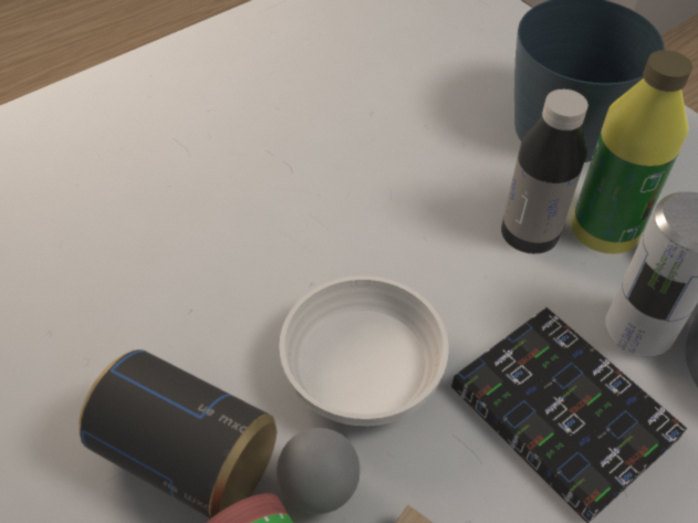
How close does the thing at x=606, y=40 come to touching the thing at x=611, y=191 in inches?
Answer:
1.4 inches.
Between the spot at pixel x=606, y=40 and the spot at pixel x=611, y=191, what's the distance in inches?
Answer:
7.9 inches.
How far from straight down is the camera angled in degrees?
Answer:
39 deg.
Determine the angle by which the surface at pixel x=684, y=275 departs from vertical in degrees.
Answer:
0 deg.
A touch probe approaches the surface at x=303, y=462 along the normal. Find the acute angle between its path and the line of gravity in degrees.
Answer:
23 deg.
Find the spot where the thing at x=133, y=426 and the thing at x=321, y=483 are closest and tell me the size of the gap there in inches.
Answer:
0.4 inches.
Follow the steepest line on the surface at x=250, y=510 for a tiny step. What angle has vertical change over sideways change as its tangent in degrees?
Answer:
18 deg.
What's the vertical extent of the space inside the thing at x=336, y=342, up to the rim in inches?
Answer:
1.0 inches.
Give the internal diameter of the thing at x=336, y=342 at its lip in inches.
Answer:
4.5 inches.
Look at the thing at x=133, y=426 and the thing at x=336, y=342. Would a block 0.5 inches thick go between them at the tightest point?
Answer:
Yes.
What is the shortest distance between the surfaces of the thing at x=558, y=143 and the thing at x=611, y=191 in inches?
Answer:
0.5 inches.
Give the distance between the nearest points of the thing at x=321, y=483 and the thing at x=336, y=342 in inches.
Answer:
0.5 inches.
